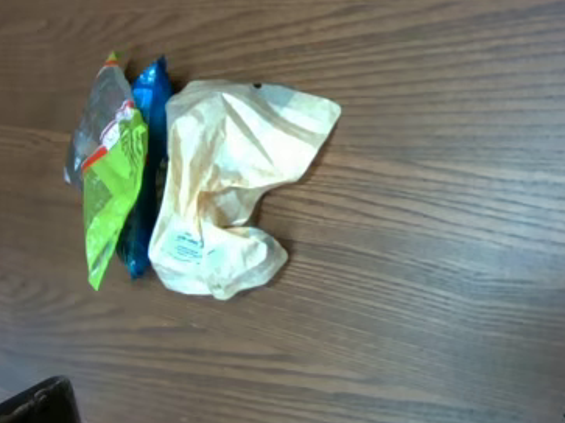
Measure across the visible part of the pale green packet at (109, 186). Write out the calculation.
True size: about 15.0 cm
Edges: (93, 286), (123, 105)
Size in the image = sqrt((123 - 93)^2 + (286 - 105)^2) = 183 px
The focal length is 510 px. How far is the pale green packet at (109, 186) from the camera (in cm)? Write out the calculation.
Depth = focal length * true size / size in the image = 510 * 15.0 / 183 = 41.8 cm
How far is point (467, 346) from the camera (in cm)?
34.8
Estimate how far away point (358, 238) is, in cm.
38.6
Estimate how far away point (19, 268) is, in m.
0.541
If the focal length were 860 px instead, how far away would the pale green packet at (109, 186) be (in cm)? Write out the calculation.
Depth = focal length * true size / size in the image = 860 * 15.0 / 183 = 70.5 cm
